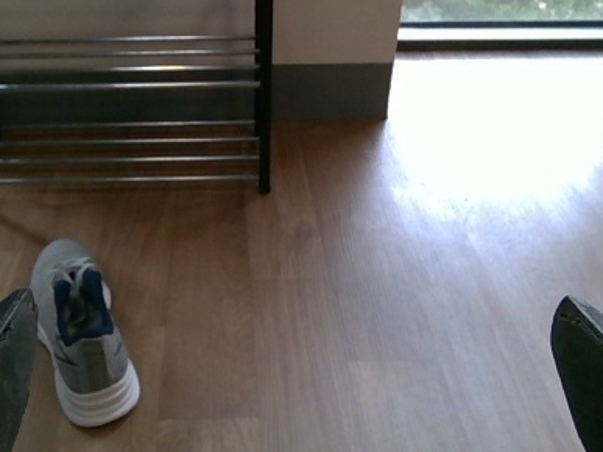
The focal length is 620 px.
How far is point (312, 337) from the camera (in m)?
0.748
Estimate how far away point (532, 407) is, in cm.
66.7
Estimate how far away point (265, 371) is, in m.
0.708
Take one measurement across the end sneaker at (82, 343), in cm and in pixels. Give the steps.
Physical span ≈ 21.2 cm
Opposite edges: (51, 244), (108, 422)
Apparent span = √((108 - 51)² + (422 - 244)²) = 187 px
